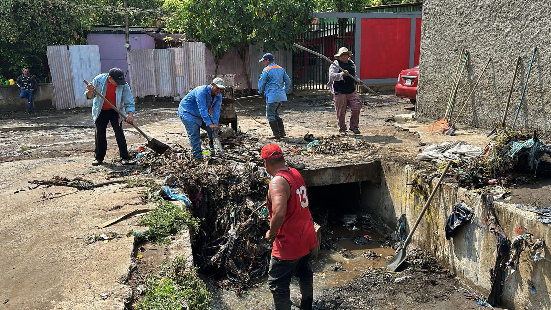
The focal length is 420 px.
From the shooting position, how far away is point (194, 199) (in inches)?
234

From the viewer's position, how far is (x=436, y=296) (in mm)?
4941

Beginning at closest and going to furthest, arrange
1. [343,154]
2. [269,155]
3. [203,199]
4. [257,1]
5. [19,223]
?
[269,155] → [19,223] → [203,199] → [343,154] → [257,1]

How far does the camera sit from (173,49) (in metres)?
14.4

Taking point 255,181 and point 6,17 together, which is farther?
point 6,17

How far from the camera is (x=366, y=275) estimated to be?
219 inches

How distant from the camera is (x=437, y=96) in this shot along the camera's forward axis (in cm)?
883

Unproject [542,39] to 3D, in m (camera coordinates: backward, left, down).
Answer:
(-6.55, -4.20, -1.81)

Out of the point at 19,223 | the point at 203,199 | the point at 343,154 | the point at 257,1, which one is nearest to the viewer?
the point at 19,223

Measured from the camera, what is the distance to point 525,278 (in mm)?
4332

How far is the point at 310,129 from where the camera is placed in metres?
9.61

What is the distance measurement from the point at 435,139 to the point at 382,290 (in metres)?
3.53

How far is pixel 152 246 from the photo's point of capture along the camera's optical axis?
4133mm

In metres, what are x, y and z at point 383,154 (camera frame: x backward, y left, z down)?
(-7.10, -1.84, -0.01)

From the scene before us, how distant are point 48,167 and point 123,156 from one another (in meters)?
1.21

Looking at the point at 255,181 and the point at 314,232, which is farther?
the point at 255,181

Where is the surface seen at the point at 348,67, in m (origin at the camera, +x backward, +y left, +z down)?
(-8.17, -1.44, -1.71)

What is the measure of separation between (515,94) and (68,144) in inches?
342

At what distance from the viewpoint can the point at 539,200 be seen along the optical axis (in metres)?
4.55

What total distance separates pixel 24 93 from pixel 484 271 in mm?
13758

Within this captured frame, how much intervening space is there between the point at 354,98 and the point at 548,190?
4.11 m

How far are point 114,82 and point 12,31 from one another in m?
9.05

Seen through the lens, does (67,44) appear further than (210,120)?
Yes
